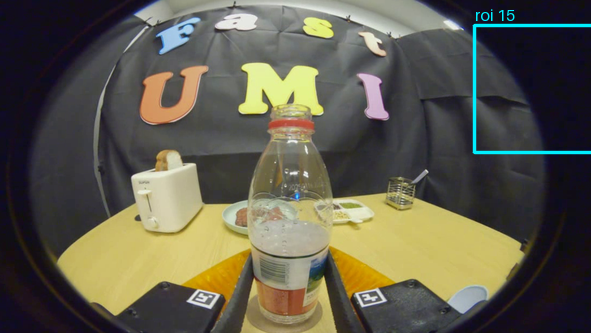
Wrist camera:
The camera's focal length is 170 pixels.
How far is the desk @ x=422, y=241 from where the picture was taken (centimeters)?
The depth is 26.4 centimeters.
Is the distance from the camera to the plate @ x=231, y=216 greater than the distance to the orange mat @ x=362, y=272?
yes
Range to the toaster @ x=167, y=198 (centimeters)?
Around 31.7 centimeters.
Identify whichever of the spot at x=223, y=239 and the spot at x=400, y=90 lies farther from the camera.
The more distant is the spot at x=400, y=90.
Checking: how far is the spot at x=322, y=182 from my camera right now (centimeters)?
Estimated at 10.7 centimeters.
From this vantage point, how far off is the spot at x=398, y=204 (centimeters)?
It's roughly 49.7 centimeters from the lens.
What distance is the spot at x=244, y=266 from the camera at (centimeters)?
Close to 10.2 centimeters.
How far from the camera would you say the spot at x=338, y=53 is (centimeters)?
The camera is 69.8 centimeters from the spot at x=338, y=53.
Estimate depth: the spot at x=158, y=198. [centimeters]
Roughly 30.0 centimeters from the viewpoint.
